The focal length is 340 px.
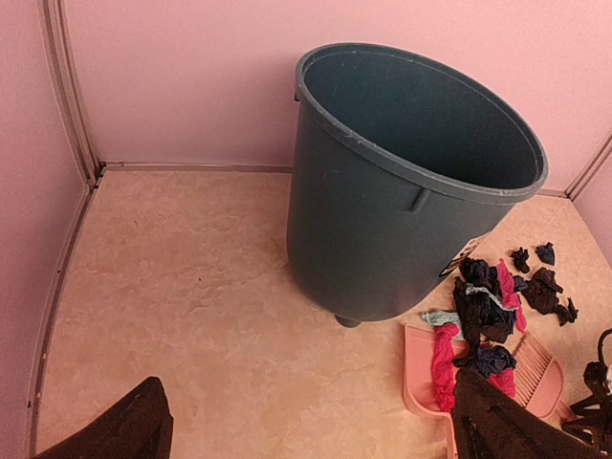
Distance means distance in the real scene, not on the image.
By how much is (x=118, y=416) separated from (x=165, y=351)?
328mm

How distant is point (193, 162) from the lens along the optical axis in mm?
581

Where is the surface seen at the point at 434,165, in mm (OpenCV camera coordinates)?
(169, -85, 423)

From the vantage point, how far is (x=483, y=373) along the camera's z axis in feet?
1.179

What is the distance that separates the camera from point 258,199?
0.535 metres

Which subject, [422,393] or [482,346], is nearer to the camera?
[422,393]

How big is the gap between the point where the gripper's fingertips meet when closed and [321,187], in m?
0.194

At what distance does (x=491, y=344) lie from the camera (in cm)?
41.5

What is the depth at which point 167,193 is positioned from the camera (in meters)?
0.512

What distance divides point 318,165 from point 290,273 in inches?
9.02

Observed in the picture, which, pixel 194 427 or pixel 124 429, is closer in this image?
pixel 124 429

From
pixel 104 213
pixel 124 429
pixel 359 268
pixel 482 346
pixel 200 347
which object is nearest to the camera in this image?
pixel 124 429

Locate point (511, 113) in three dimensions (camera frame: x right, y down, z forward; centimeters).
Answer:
(22.4, -12.8, 30.9)

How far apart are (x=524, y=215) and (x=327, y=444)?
24.30 inches

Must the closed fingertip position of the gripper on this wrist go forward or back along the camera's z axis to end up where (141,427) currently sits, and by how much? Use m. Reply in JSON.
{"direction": "back", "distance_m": 0.019}

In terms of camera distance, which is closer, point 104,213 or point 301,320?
point 301,320

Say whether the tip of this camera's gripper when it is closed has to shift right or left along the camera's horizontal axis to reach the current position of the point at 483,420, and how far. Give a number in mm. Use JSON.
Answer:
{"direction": "right", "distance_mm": 48}

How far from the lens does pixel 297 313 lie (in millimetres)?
422

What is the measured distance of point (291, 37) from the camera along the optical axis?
42.3 cm

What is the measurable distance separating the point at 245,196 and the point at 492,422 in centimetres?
50.0

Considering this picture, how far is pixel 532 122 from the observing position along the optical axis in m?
0.574

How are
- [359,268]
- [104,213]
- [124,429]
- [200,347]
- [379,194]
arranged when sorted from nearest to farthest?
[124,429], [379,194], [359,268], [200,347], [104,213]

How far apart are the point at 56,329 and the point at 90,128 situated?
0.341 m

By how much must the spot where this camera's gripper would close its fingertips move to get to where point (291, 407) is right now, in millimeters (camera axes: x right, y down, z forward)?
(-19, 148, 248)

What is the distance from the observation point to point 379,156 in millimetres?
204

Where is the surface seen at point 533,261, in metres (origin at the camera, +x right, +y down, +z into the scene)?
(0.439, 0.061, 0.555)

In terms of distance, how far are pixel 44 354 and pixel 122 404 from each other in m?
0.436
